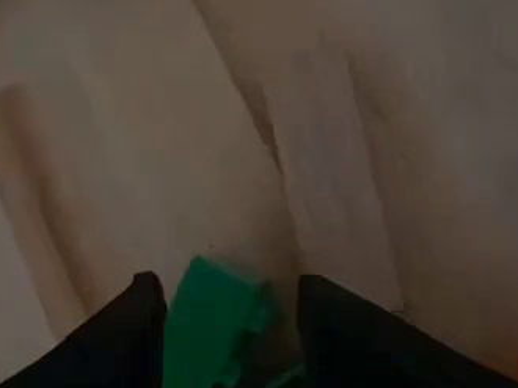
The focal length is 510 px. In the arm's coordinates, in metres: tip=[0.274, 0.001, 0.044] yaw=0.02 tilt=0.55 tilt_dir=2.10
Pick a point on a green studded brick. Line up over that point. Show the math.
Green studded brick: at (214, 335)
Going straight down, the gripper lands at: (258, 295)
Error right in the picture ~ -0.012 m
Error up in the picture ~ -0.010 m
Picture right, in the arm's axes = (cos(yaw), sin(yaw)) = (cos(0.02), sin(0.02)) = (1.000, 0.020)
Picture up, in the arm's axes = (-sin(yaw), cos(yaw)) = (-0.020, 1.000)
Move = error right * picture right + error up * picture up = -0.012 * (1.000, 0.020) + (-0.010) * (-0.020, 1.000) = (-0.012, -0.010) m
Target = tip + move = (0.274, 0.001) + (-0.012, -0.010) = (0.262, -0.009) m
Length of the move = sqrt((-0.012)**2 + (-0.010)**2) = 0.016 m
Lined up to begin with (within 0.02 m)? 0.016 < 0.02, so yes
